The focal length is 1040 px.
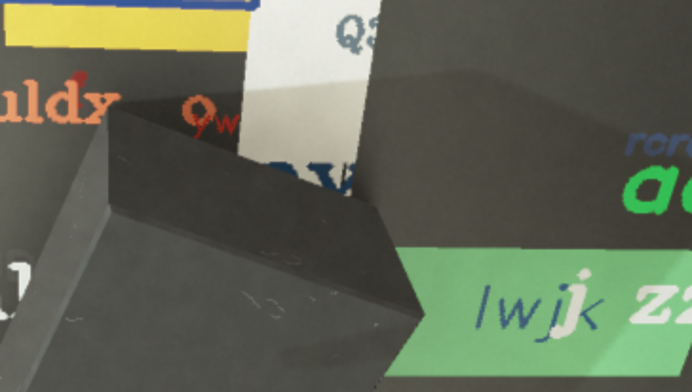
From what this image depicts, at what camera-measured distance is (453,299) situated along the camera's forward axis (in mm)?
220

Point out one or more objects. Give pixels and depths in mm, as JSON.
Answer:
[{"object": "block", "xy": [175, 371], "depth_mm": 169}]

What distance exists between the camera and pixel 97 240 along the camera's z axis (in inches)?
6.05

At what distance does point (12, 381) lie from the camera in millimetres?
175

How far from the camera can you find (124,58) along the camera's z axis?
17.9 centimetres

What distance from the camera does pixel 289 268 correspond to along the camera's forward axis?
0.16 m

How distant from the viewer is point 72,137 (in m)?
0.18
